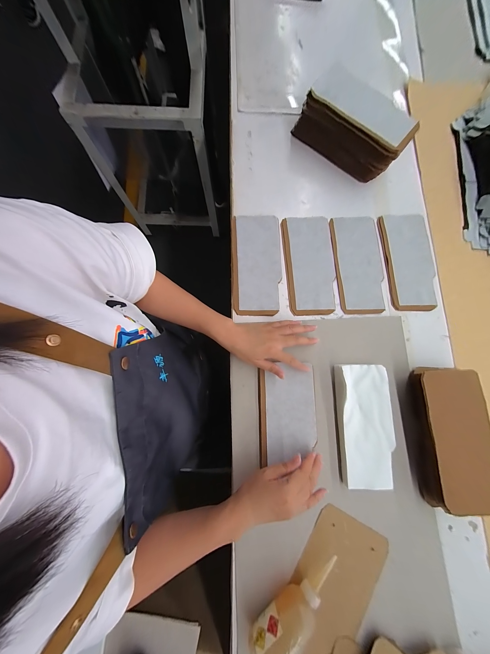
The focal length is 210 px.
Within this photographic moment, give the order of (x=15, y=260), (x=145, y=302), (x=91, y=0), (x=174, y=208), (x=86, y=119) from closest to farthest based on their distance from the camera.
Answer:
(x=15, y=260), (x=145, y=302), (x=91, y=0), (x=86, y=119), (x=174, y=208)

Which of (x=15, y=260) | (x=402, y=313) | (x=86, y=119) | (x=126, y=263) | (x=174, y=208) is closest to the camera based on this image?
(x=15, y=260)

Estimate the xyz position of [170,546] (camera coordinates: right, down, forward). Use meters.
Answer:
(-0.110, 0.324, 0.306)

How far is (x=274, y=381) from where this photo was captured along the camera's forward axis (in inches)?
15.92

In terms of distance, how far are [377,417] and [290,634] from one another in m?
0.34

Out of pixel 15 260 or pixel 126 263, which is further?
pixel 126 263

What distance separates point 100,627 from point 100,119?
3.569 feet

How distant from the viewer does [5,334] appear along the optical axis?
151 mm

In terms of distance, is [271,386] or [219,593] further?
[219,593]

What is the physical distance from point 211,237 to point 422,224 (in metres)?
0.96

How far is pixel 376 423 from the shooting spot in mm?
381

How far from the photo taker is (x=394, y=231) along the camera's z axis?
1.553 feet

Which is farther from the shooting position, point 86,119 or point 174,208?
point 174,208

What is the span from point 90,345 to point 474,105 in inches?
40.19

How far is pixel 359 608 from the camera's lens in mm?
339

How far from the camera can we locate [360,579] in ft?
1.14

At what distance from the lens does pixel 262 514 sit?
0.995 feet

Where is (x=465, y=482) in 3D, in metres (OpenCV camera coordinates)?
(0.363, 0.257, 0.341)

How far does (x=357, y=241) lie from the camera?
18.14 inches

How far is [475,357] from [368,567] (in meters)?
0.45

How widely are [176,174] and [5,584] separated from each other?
137.5 cm

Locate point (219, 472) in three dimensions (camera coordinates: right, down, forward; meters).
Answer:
(-0.070, 0.389, 0.554)

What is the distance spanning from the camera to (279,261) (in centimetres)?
45.1
